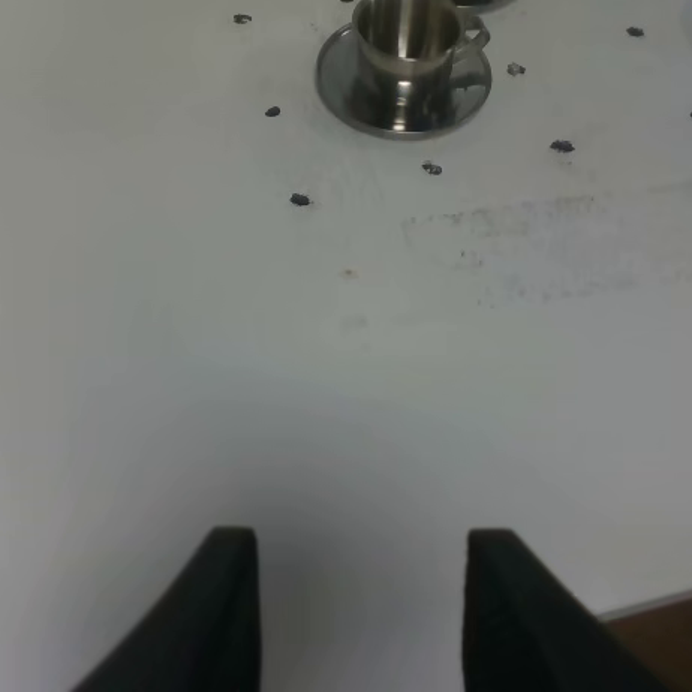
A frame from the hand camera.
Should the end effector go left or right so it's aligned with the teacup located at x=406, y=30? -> right
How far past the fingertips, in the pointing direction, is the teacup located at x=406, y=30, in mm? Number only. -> 396
